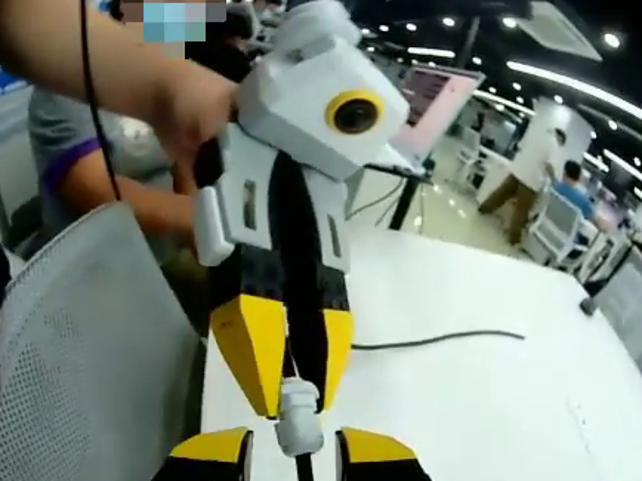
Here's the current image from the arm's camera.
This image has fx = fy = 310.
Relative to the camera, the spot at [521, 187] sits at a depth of 288.8 centimeters.
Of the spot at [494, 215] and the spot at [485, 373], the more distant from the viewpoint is the spot at [494, 215].
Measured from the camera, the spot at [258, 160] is 13.8 centimeters away.
